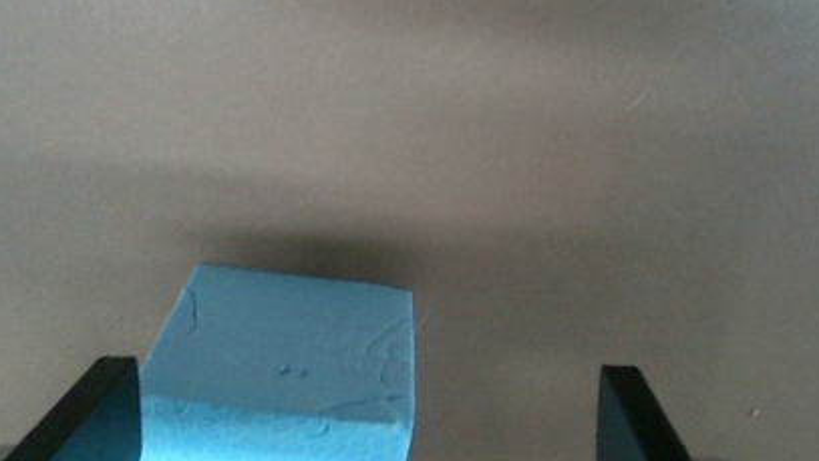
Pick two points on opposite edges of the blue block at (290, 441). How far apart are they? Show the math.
Real size ≈ 5.2 cm
Opposite edges: (143, 424), (405, 455)
Size in pixels = sqrt((405 - 143)^2 + (455 - 424)^2) = 264 px
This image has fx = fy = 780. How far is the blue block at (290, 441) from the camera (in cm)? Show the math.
Depth = focal length * real size / size in pixels = 780 * 5.2 / 264 = 15.4 cm
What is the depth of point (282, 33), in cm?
19.5
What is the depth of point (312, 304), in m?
0.197
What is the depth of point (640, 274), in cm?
21.4
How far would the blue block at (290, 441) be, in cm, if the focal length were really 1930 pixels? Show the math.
Depth = focal length * real size / size in pixels = 1930 * 5.2 / 264 = 38.0 cm
